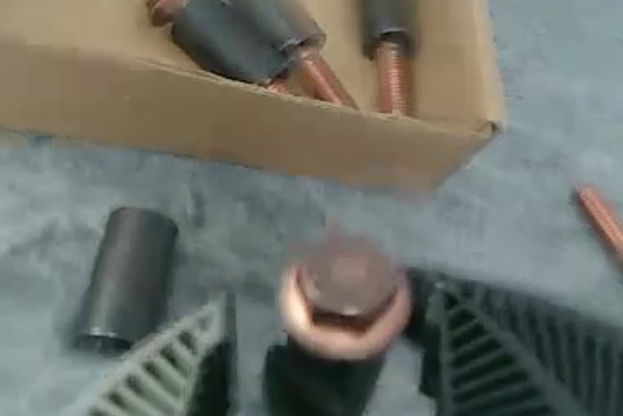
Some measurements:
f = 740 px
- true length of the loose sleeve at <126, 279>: 32 mm.
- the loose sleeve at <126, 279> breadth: 16 mm.
